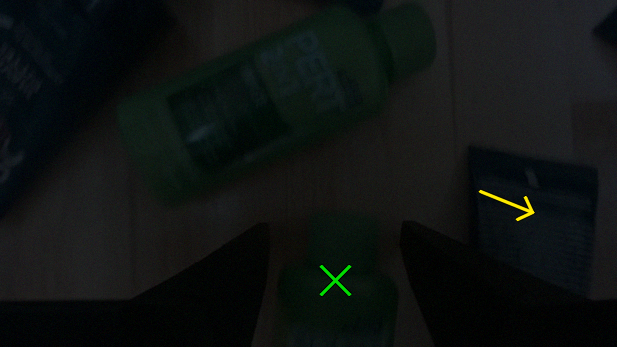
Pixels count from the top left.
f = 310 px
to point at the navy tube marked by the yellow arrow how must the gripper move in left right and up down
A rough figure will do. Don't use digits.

Right by sixty-four millimetres / up by nine millimetres

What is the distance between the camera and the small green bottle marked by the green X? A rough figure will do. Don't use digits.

Eighty-six millimetres

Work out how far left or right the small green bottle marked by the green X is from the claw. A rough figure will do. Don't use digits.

Left by three millimetres

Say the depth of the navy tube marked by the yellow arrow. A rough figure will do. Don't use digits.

One hundred three millimetres

